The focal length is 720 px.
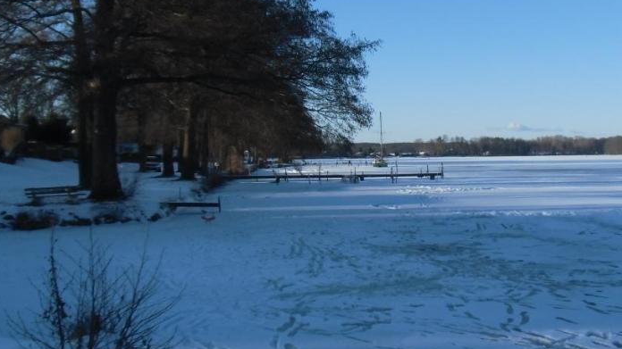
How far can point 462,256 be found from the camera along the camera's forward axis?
14424 millimetres

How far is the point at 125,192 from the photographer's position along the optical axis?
23.2m

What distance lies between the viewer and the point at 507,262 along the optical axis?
44.1ft

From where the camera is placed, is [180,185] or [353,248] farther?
[180,185]

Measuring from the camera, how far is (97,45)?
1893 centimetres

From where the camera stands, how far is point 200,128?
37.7 metres

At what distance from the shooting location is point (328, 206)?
2809 cm

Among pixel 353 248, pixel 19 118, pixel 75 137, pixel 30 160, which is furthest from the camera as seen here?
pixel 75 137

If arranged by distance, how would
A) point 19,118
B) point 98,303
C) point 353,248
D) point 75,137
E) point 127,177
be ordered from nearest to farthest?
point 98,303, point 353,248, point 19,118, point 127,177, point 75,137

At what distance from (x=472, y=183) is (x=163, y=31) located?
30240 millimetres

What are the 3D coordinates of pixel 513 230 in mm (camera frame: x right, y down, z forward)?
(5380, 1499, 18838)

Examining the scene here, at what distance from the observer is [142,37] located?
20.2 m

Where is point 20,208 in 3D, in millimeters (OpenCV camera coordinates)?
(-7667, 898, 20072)

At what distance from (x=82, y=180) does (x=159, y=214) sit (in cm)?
676

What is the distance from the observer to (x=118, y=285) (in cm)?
1062

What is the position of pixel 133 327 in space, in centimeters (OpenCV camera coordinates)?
(-167, 145, 709)

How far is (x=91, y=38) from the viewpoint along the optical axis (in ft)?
62.4

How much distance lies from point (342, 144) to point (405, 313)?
1601 cm

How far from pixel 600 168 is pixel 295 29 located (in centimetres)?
5929

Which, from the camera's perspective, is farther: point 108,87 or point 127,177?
point 127,177

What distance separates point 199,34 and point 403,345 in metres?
13.6

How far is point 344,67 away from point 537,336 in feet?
48.8

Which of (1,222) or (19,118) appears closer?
(1,222)
